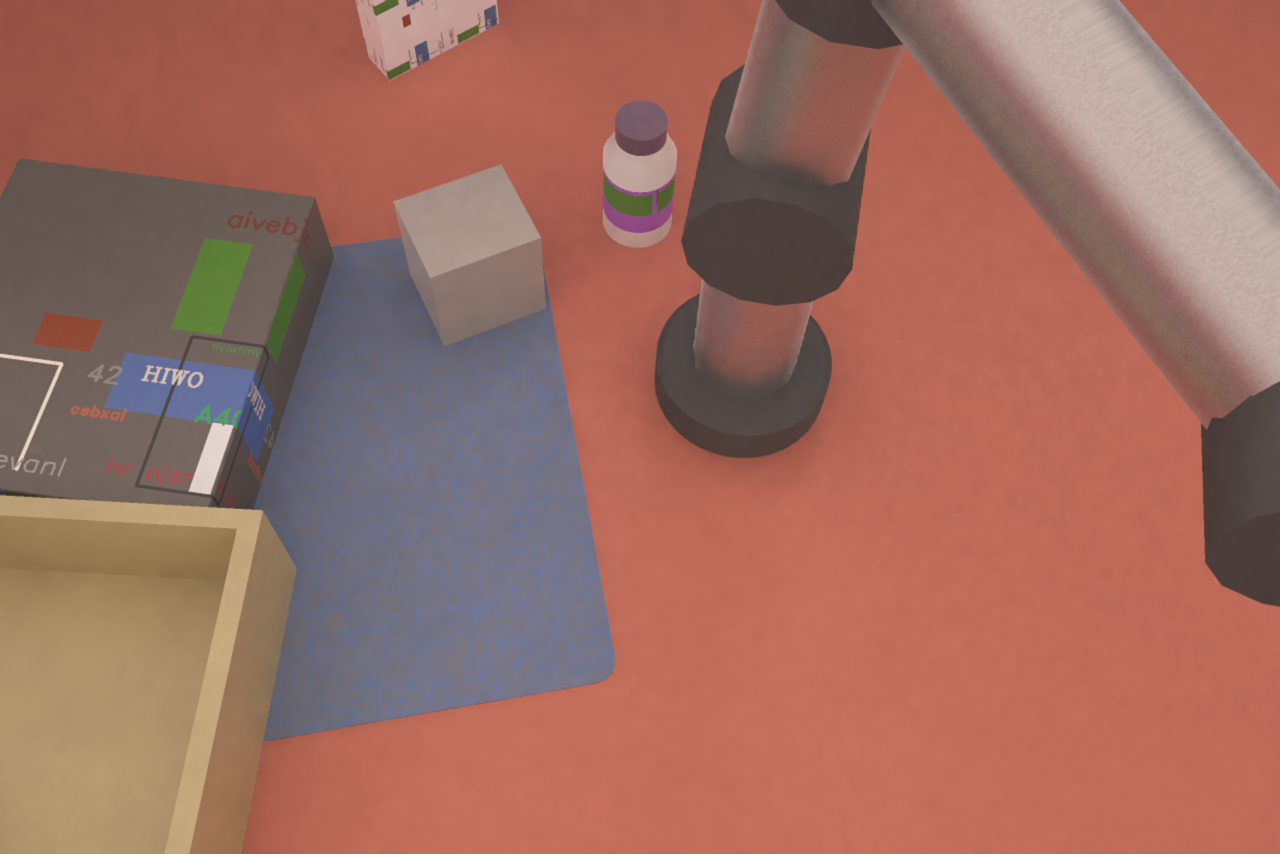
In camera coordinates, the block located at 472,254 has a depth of 67 cm.
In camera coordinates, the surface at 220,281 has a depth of 67 cm.
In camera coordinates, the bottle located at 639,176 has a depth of 71 cm.
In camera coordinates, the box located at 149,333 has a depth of 65 cm.
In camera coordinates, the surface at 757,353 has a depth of 63 cm.
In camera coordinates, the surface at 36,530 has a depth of 60 cm.
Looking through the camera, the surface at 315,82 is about 82 cm away.
